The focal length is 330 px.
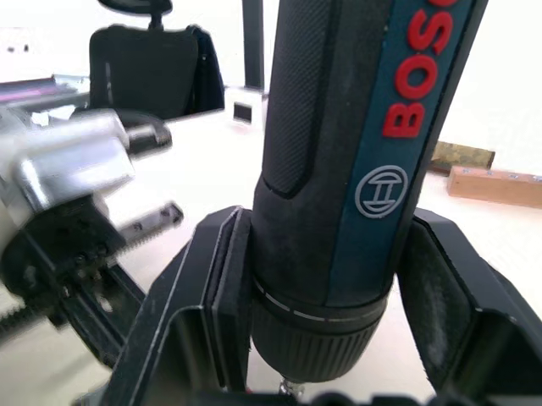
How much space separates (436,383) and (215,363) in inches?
1.79

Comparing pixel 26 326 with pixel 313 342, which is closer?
pixel 313 342

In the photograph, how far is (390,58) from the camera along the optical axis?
0.181 ft

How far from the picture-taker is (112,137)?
0.378 feet

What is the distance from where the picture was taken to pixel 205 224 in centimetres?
7.8

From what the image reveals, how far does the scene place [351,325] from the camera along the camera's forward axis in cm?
7.8

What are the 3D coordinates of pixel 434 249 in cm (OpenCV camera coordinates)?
(3.5, 1.1, 7.1)

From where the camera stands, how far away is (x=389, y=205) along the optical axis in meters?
0.07

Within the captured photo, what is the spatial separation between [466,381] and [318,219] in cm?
4.2

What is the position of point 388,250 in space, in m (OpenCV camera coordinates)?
(0.025, 0.011, 0.072)

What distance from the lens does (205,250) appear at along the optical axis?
6.9 cm

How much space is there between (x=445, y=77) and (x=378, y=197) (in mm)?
25

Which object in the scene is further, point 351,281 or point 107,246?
point 107,246

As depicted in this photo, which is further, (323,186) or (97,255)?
(97,255)

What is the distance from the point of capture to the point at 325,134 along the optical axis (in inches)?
2.36

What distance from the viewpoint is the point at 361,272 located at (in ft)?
0.24

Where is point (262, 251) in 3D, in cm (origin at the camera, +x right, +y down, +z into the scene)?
(-0.2, 1.2, 7.7)

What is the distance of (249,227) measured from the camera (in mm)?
81
